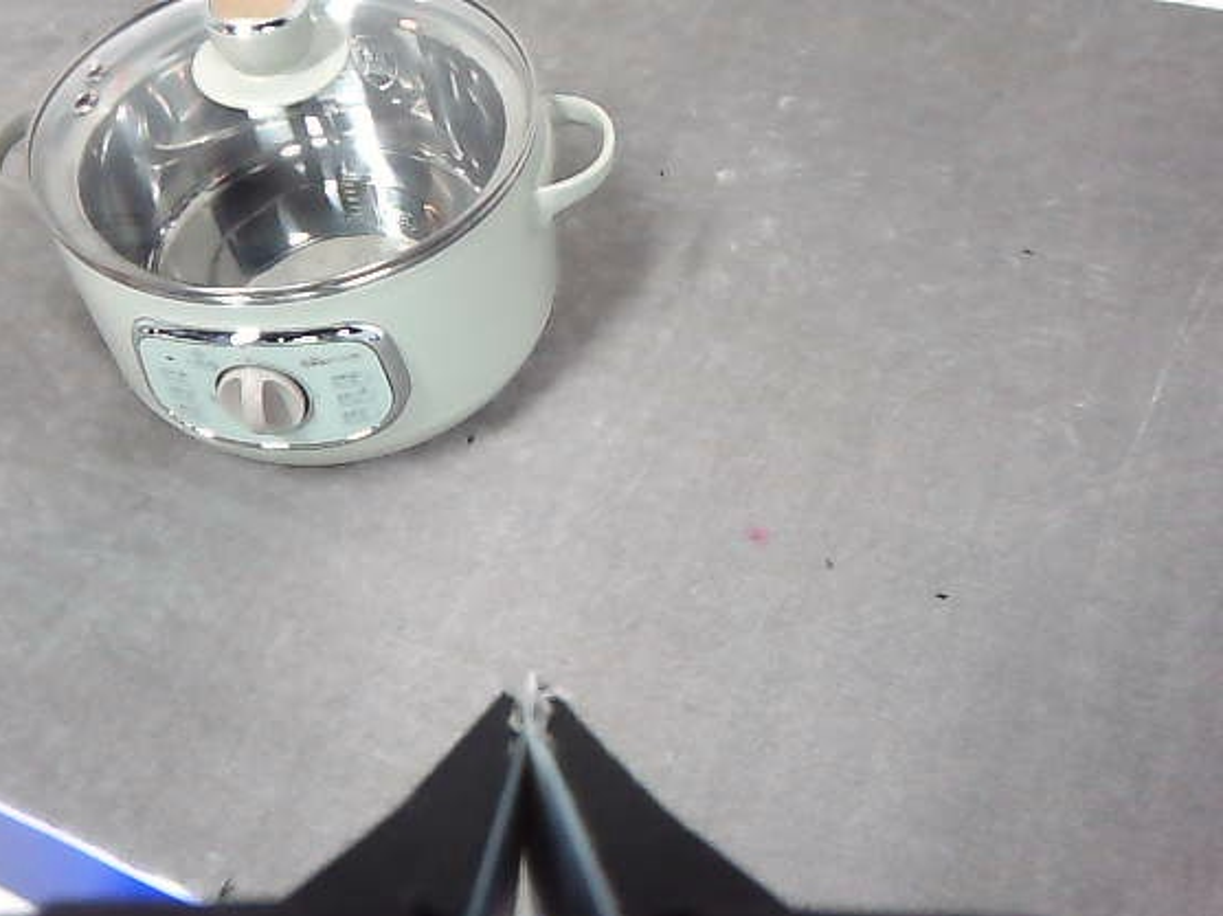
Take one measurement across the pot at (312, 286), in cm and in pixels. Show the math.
Real span ≈ 23.3 cm
Opposite edges: (104, 337), (533, 75)
Apparent span = √((533 - 104)² + (337 - 75)²) = 503 px
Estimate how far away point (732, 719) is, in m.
0.443
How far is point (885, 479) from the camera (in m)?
0.504
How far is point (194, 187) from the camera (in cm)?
54.0
